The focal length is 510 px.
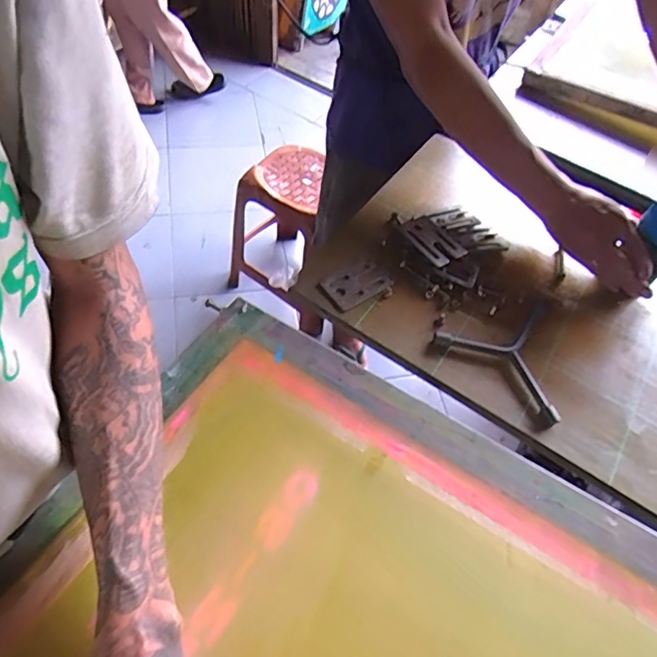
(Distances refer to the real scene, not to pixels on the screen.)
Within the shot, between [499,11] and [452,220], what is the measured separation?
357 millimetres

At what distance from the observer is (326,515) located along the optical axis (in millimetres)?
421

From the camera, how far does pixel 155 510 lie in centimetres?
36.1

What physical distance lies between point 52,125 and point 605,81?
1.103 metres

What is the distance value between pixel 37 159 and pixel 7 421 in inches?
5.94

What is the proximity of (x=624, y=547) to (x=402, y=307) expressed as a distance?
0.319 meters

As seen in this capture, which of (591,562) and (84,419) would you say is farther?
(591,562)

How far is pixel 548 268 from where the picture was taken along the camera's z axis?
2.167 feet

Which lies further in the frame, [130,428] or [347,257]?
[347,257]

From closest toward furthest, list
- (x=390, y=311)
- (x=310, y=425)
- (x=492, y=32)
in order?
(x=310, y=425)
(x=390, y=311)
(x=492, y=32)

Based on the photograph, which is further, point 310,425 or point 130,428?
point 310,425

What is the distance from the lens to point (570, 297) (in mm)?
638

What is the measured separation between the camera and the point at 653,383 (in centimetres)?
58.4

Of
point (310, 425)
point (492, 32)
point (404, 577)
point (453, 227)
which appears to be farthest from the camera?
point (492, 32)

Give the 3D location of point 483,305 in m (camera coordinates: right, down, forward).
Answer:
(0.186, -0.028, 0.611)

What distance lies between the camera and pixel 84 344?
367 mm

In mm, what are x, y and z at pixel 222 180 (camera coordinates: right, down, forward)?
(-399, -558, 1924)

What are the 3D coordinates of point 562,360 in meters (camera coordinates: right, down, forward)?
(0.271, 0.037, 0.588)

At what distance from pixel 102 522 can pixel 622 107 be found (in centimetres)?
95.7

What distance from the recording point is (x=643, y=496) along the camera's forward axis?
0.501m

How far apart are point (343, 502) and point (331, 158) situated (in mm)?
807

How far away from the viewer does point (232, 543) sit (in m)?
0.406

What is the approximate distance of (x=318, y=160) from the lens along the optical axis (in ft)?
4.679
